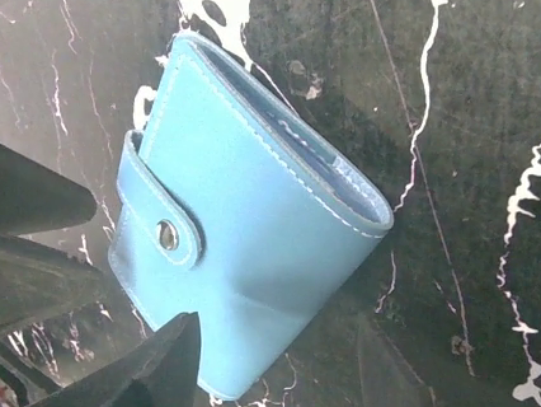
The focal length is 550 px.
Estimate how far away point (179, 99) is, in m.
0.150
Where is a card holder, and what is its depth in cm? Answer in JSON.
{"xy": [254, 220], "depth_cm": 14.7}
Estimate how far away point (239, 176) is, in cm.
14.4
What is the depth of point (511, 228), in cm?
12.1
